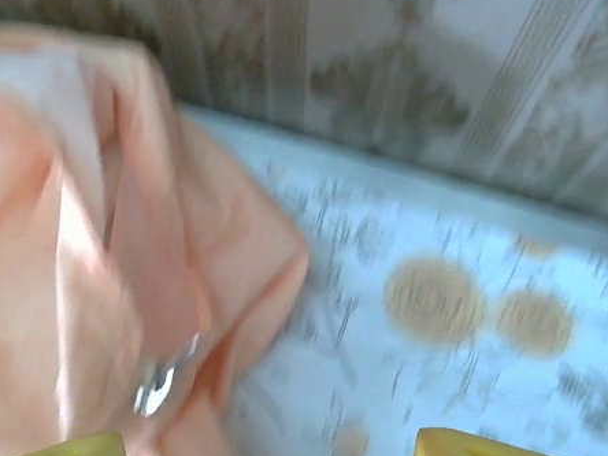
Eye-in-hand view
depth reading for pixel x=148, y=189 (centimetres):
19.8
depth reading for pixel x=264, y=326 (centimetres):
20.2
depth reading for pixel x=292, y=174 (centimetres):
24.7
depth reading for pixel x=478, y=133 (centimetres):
23.4
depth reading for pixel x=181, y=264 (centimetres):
18.9
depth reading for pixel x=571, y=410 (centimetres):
20.6
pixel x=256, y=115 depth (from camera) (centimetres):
27.3
